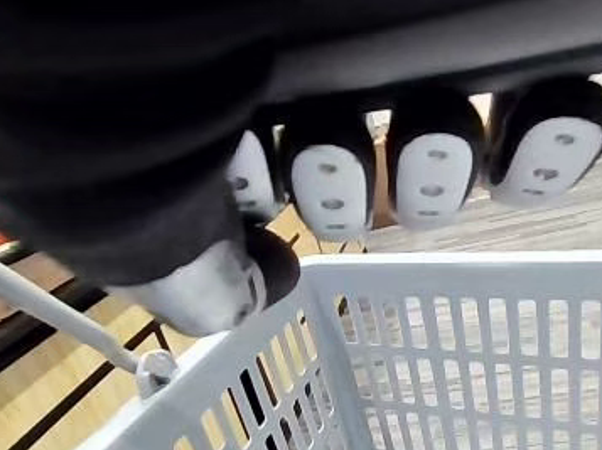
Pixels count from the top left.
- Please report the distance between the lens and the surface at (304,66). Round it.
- approx. 8 centimeters
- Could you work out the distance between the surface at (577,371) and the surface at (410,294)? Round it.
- approx. 10 centimeters
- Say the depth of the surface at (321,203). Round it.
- approx. 10 centimeters
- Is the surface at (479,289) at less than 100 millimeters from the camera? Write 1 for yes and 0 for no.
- 0
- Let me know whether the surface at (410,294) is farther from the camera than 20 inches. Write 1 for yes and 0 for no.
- 0
